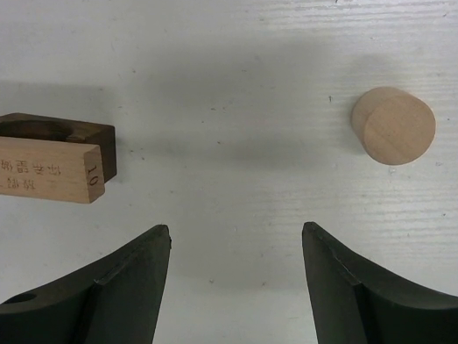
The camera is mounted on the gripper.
The true width of the pale beige cylinder seen at (395, 125) is 37 millimeters.
